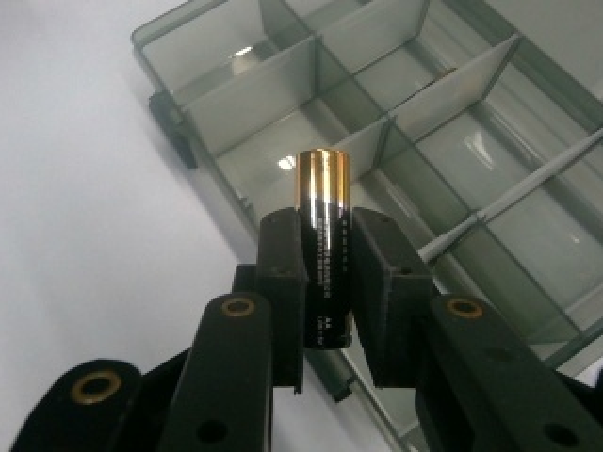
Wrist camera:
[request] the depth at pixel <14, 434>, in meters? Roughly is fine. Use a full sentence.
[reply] From where the picture was taken, pixel <14, 434> is about 0.16 m away.
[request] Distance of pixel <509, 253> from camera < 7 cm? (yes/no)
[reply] no
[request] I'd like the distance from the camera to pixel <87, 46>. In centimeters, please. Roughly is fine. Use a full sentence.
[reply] Measured from the camera, pixel <87, 46> is 23 cm away.
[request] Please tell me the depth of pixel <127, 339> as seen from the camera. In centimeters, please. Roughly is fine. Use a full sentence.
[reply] The z-distance from the camera to pixel <127, 339> is 17 cm.
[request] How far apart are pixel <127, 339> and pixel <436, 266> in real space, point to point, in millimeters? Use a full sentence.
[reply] Measured point to point, pixel <127, 339> and pixel <436, 266> are 135 mm apart.
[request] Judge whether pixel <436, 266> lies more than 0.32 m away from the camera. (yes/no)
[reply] no
